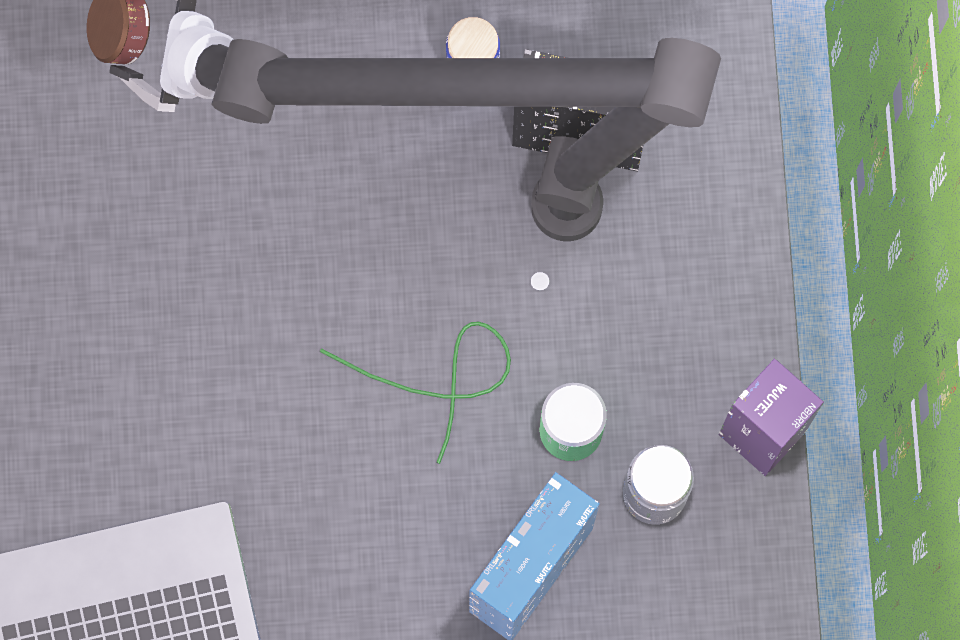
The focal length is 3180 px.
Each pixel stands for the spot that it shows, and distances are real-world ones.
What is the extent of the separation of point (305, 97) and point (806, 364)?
1476mm

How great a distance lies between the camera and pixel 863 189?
4.38 metres

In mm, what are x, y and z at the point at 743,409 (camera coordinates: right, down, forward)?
(292, 99, 3520)

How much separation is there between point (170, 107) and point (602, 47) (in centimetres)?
60.4

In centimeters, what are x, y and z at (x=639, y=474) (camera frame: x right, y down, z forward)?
(17.9, 17.4, 357.2)

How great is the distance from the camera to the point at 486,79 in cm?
321.0

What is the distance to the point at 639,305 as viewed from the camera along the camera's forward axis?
3750 mm

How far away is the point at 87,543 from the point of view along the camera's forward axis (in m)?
3.68

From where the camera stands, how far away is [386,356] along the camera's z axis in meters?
3.74

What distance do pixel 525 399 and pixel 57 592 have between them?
587 mm

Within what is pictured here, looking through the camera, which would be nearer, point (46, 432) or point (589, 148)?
point (589, 148)

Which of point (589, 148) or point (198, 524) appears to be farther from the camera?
point (198, 524)

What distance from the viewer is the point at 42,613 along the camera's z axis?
3.66 meters

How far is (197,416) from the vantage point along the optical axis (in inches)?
146.50

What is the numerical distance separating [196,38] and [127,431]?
55.9cm

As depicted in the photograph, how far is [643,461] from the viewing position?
357.5cm
